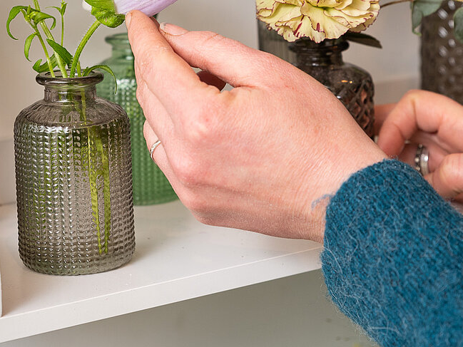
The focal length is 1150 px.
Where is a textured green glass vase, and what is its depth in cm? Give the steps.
Location: (73, 180)
Opposite edges: (69, 78), (76, 273)
Apparent size = √((76 − 69)² + (273 − 78)²) = 195 px
Actual size ≈ 10.0 cm
Distance from the camera = focal length × actual size ÷ apparent size = 1150 × 10.0 ÷ 195 = 59.0 cm
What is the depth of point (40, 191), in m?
0.589
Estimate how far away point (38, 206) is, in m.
0.591
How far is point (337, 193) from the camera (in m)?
0.535
